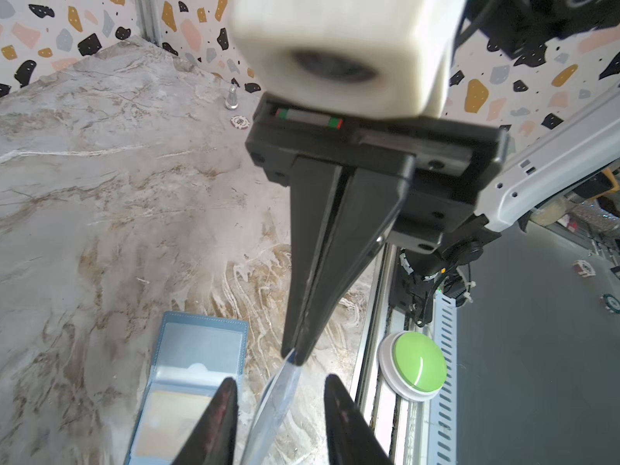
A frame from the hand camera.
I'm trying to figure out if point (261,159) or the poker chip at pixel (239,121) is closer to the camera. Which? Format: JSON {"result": "point (261,159)"}
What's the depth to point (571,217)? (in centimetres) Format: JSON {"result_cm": 76.9}
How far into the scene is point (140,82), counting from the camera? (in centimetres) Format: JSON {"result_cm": 52.2}
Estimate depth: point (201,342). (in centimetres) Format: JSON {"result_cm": 29.5}
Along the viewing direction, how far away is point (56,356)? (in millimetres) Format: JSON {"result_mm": 250}
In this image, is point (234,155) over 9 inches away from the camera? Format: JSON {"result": true}
